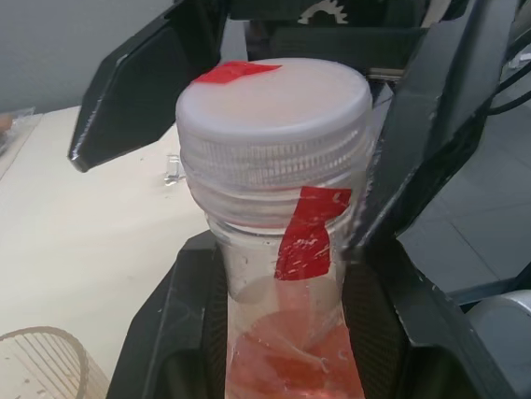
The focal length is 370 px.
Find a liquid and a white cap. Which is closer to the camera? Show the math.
Liquid: at (282, 380), depth ≈ 10.1 cm
White cap: at (285, 128), depth ≈ 5.8 cm
Depths: 5.8 < 10.1
Closer: white cap
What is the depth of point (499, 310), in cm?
37.0
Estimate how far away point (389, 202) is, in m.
0.06
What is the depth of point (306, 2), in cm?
10.6
